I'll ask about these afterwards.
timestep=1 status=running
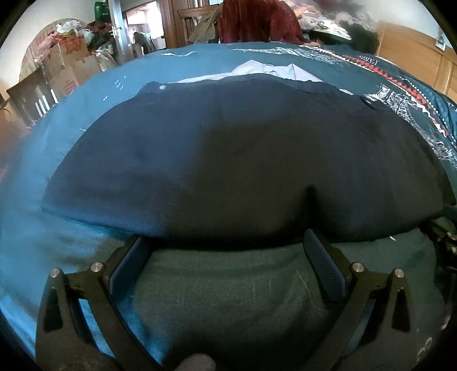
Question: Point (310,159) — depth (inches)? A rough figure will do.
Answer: Looks like 4 in.

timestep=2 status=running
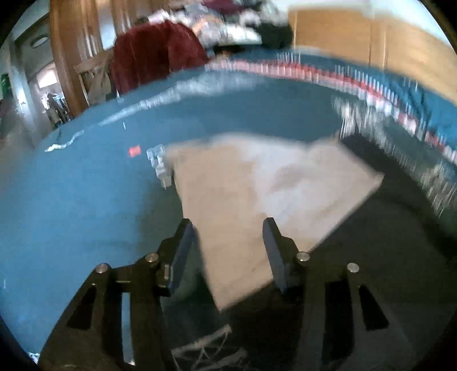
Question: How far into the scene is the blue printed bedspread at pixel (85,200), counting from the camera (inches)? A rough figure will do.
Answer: Approximately 7 in.

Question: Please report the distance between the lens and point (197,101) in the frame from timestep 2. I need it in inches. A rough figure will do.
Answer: 16 in.

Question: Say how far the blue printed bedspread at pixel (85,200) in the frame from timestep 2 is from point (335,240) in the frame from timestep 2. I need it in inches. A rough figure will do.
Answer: Roughly 11 in.

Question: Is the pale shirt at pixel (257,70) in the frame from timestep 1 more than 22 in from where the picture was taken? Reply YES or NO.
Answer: NO.

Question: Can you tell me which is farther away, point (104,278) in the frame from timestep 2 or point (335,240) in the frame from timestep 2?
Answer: I think point (335,240) in the frame from timestep 2.

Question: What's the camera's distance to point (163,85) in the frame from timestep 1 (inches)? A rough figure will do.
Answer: 10 in.

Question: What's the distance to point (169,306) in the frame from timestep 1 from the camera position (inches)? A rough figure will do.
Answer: It's about 3 in away.

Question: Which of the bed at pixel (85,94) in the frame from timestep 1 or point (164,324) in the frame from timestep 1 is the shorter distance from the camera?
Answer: Point (164,324) in the frame from timestep 1 is closer to the camera.

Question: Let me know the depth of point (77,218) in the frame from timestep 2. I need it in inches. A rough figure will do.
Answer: Roughly 6 in from the viewpoint.

